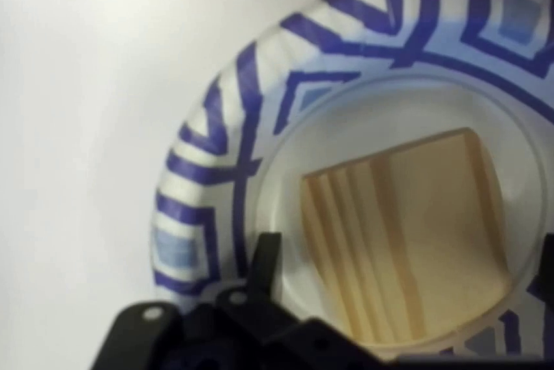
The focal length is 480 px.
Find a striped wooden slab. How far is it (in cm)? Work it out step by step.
Position in the image: (407, 233)
Edges: (380, 152), (439, 340)
Size in the image = √((439 - 380)² + (340 - 152)²) = 197 px
Physical size ≈ 6.7 cm
Distance = focal length · physical size / size in the image = 480 · 6.7 / 197 = 16.3 cm
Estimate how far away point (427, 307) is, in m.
0.159
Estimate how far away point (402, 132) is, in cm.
14.8
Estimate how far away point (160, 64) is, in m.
0.139
